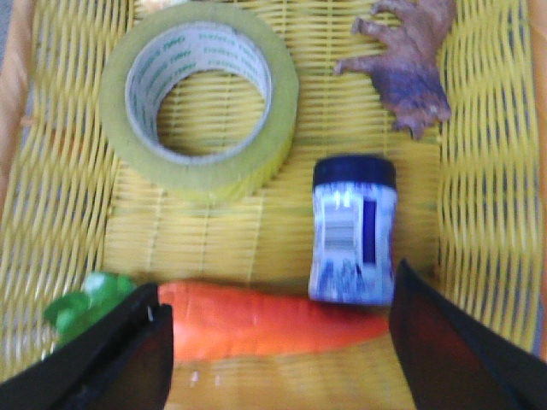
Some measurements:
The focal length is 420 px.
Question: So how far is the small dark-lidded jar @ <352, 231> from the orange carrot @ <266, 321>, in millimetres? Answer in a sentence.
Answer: A straight line from the small dark-lidded jar @ <352, 231> to the orange carrot @ <266, 321> would be 67 millimetres long.

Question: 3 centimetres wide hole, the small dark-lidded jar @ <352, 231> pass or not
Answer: no

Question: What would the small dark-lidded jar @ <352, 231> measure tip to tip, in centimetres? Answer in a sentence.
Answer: The longest measurement of the small dark-lidded jar @ <352, 231> is around 8.0 centimetres.

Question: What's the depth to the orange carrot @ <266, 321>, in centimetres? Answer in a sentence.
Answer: The camera sees the orange carrot @ <266, 321> at a depth of 22.7 centimetres.

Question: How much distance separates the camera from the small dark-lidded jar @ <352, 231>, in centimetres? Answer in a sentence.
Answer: The estimated depth of the small dark-lidded jar @ <352, 231> from the camera is 22.4 centimetres.

